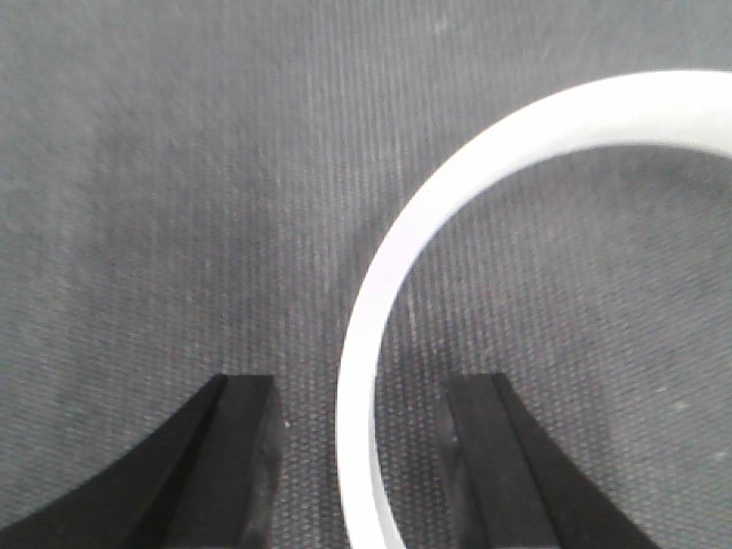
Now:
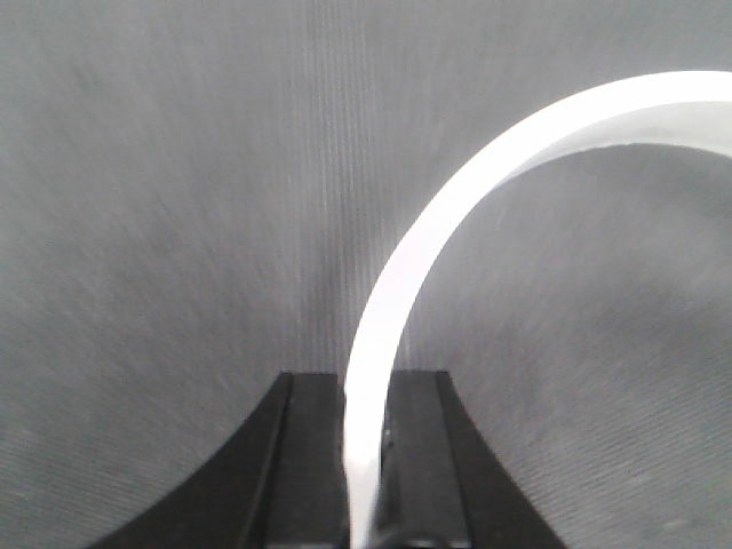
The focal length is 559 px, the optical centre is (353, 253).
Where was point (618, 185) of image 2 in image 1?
[673, 50]
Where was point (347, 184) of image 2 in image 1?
[333, 50]
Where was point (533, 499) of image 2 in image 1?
[557, 426]
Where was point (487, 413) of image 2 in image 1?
[504, 326]
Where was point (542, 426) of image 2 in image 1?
[571, 341]
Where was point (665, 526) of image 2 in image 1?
[715, 458]
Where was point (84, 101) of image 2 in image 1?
out of view
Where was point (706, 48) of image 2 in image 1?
out of view
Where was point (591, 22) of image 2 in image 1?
out of view
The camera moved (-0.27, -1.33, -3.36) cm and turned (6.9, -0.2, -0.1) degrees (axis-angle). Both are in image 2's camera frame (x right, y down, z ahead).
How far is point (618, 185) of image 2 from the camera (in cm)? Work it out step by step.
Same point in image 1: (673, 50)
Lens distortion: small
Corrected for the turn = (673, 50) rotated by (-6.9, 0.2, 0.1) degrees = (665, 124)
Disparity in y = 124 - 185 = -61 px
Pixels from centre = 124 - 253 = -129 px
Depth = (focal length × move down - pixels from centre × move ahead) / disparity = (559 × (-1.33) - (-129) × (-3.36)) / (-61) = (-743.47 - 433.44) / (-61) = -1176.91 / (-61) = 19.3 cm
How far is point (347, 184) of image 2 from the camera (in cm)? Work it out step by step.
Same point in image 1: (333, 50)
Lens distortion: small
Corrected for the turn = (333, 50) rotated by (-6.9, 0.2, 0.1) degrees = (336, 123)
Disparity in y = 123 - 184 = -61 px
Pixels from centre = 123 - 253 = -130 px
Depth = (focal length × move down - pixels from centre × move ahead) / disparity = (559 × (-1.33) - (-130) × (-3.36)) / (-61) = (-743.47 - 436.8) / (-61) = -1180.27 / (-61) = 19.3 cm
